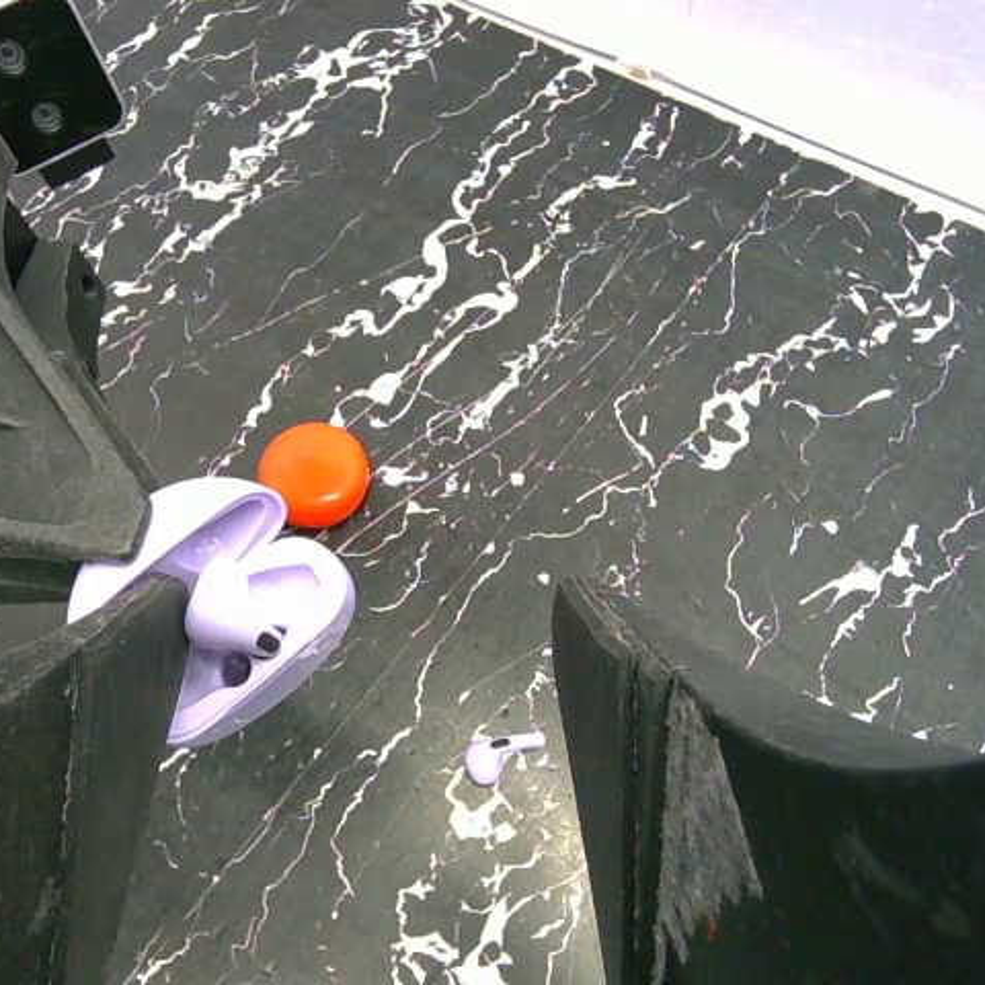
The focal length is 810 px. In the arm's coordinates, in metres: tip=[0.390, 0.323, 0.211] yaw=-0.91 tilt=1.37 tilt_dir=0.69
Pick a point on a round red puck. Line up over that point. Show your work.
Round red puck: at (314, 473)
Spot straight below the gripper: (436, 767)
Gap right in the picture ≈ -0.049 m
Gap up in the picture ≈ 0.121 m
Picture right, in the arm's axes = (cos(yaw), sin(yaw)) = (cos(-0.91), sin(-0.91)) = (0.614, -0.790)
Picture up, in the arm's axes = (-sin(yaw), cos(yaw)) = (0.790, 0.614)
Move = gap right × picture right + gap up × picture up = -0.049 × (0.614, -0.790) + 0.121 × (0.790, 0.614) = (0.066, 0.113) m
New position = tip + move = (0.390, 0.323) + (0.066, 0.113) = (0.456, 0.436) m
Length of the move = √(0.066² + 0.113²) = 0.131 m
Lined up before moving (within 0.02 m)? 0.131 ≥ 0.02, so no
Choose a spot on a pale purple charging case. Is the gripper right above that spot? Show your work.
Pale purple charging case: at (280, 616)
Spot straight below the gripper: (436, 767)
Gap right in the picture ≈ -0.019 m
Gap up in the picture ≈ -0.002 m
Picture right, in the arm's axes = (cos(yaw), sin(yaw)) = (cos(-0.91), sin(-0.91)) = (0.614, -0.790)
Picture up, in the arm's axes = (-sin(yaw), cos(yaw)) = (0.790, 0.614)
Move = gap right × picture right + gap up × picture up = -0.019 × (0.614, -0.790) + (-0.002) × (0.790, 0.614) = (-0.013, 0.014) m
New position = tip + move = (0.390, 0.323) + (-0.013, 0.014) = (0.377, 0.337) m
Length of the move = √((-0.013)² + 0.014²) = 0.019 m
Lined up (within 0.02 m)? 0.019 < 0.02, so yes
